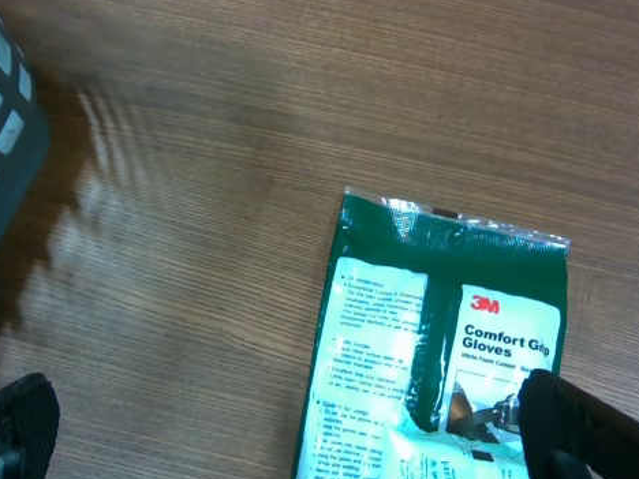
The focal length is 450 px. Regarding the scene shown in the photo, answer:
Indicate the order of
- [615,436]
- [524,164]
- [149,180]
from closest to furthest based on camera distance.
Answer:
[615,436] → [149,180] → [524,164]

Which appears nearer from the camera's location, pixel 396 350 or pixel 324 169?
pixel 396 350

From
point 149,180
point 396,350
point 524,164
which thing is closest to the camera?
point 396,350

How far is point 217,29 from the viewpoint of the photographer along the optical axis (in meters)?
0.301

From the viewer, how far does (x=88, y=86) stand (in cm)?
28.3

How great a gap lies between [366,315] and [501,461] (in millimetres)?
93

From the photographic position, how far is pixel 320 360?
0.241 metres

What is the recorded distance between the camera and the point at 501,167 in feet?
0.966

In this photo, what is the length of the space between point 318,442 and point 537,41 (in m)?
0.302

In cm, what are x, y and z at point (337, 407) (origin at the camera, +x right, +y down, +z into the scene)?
(0.9, 8.9, 23.5)

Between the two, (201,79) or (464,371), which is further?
(201,79)

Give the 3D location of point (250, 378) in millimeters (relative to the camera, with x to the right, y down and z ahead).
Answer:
(-39, 79, 249)

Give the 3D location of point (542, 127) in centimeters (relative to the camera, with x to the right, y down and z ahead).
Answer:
(14.8, -7.4, 30.4)

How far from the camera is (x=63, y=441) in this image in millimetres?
233

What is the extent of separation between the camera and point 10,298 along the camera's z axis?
0.811 feet

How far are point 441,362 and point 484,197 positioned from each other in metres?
0.110

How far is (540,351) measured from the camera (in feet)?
0.823

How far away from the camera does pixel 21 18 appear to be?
0.290 meters

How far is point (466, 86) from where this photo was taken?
0.307 meters

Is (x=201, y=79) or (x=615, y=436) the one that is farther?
(x=201, y=79)

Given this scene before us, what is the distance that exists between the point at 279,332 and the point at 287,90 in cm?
15.8

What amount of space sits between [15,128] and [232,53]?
0.467 ft
